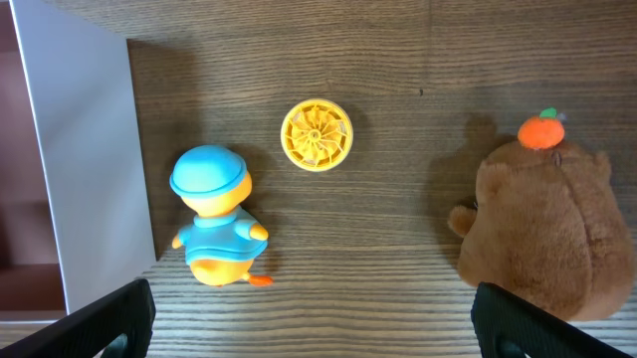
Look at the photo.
(1) Let's figure out how wide the yellow disc is. Measure in inches. Return JSON.
Solution: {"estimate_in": 2.0}
(2) Tell me the width of the blue hat in the real world. Measure in inches. Return JSON.
Solution: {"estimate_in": 2.0}
(3) Checking: how far is the yellow disc from my camera right now? Measure in inches. Return JSON.
Solution: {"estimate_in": 9.0}
(4) Report the depth value at the brown plush toy. Measure in inches. Return JSON.
Solution: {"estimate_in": 6.9}
